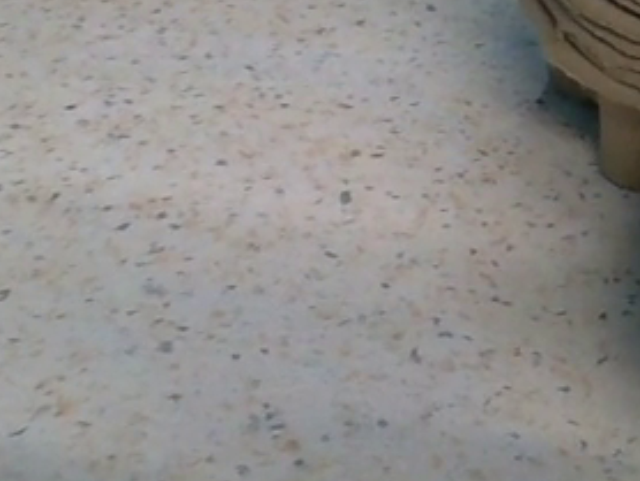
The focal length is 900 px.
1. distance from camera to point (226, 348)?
21.5 cm
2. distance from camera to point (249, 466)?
19.2 cm
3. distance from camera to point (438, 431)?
20.0 cm
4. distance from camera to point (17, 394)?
20.4 cm
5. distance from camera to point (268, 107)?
28.2 cm
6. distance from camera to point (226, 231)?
24.3 cm
